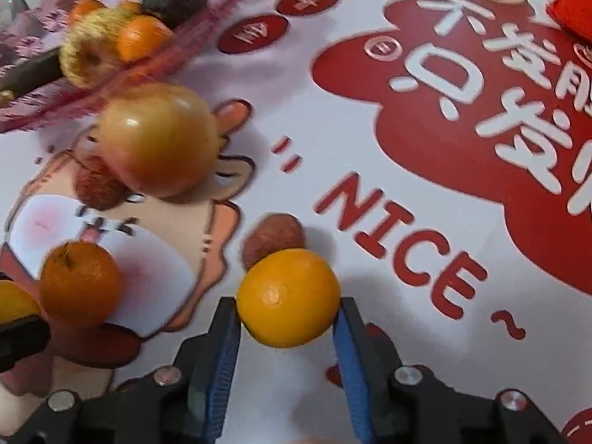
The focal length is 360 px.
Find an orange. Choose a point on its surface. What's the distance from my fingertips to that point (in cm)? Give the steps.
Where the fingertips would meet: pixel (289, 312), depth ≈ 12.9 cm
Orange: pixel (289, 295), depth ≈ 10.5 cm
Ahead = object depth - fingertip depth = 10.5 - 12.9 = -2.4 cm
Right of the fingertips ≈ 0.0 cm
Down from the fingertips ≈ -1.2 cm
Straight-line distance = √(ahead² + right² + down²) = √((-2.4)² + 0.0² + (-1.2)²) = 2.7 cm
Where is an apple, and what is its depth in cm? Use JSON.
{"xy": [159, 136], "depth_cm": 15.5}
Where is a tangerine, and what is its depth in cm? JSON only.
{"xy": [145, 32], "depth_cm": 18.8}
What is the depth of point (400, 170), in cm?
18.9
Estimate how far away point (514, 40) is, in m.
0.237
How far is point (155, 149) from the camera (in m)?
0.157
